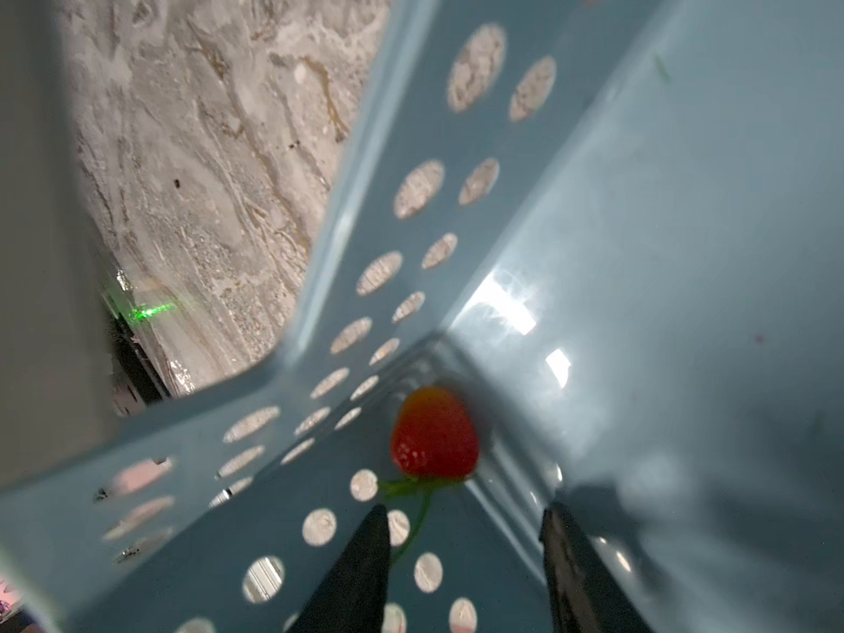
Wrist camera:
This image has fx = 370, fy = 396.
(1) The red strawberry sideways from the fingers: how far?
Solution: 10 millimeters to the left.
(2) Determine the vertical component, in the gripper camera image, of the red strawberry's offset from the gripper's pointing line.
Solution: 20 millimeters up.
